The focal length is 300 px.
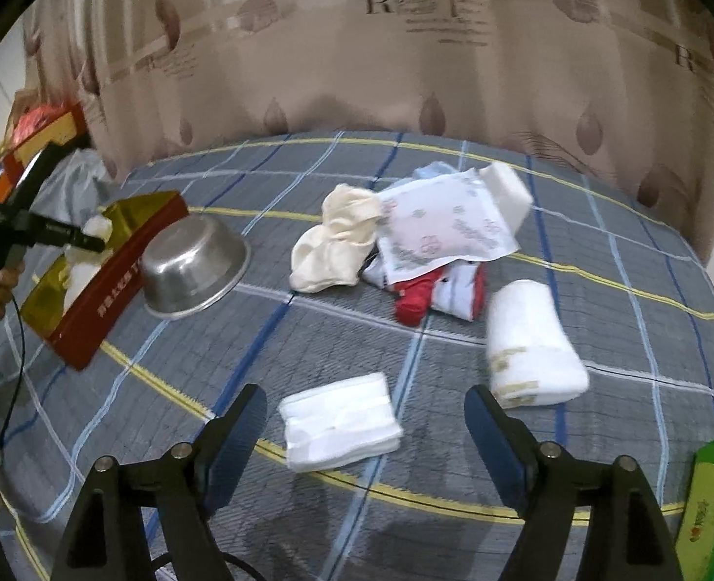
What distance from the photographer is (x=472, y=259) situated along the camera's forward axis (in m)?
0.199

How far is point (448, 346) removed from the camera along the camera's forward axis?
19.0cm

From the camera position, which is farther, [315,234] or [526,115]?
[526,115]

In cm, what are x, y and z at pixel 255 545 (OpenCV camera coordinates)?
(-5.4, 13.0, 10.7)

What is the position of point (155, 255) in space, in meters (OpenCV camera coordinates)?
(-0.183, -0.034, 0.228)

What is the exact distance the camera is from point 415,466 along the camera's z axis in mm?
137

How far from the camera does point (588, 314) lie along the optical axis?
0.196 metres

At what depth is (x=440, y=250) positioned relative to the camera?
0.202 m

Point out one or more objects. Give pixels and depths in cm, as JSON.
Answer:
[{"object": "rolled white towel", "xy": [531, 343], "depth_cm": 15.1}, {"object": "folded white cloth", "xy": [340, 428], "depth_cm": 14.1}, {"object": "printed white sheet", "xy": [446, 225], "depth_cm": 20.4}, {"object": "cream cloth", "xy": [333, 245], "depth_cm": 21.9}]

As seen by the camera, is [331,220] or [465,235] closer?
[465,235]

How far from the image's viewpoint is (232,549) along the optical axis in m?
0.104

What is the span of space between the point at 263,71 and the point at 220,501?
59.6cm

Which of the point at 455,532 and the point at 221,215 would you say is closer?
the point at 455,532

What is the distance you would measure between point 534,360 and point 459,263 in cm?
8.9

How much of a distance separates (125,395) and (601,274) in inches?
17.31

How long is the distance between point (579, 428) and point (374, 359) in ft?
0.468

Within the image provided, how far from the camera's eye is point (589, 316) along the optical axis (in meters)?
0.195

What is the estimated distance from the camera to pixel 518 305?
16.7 centimetres
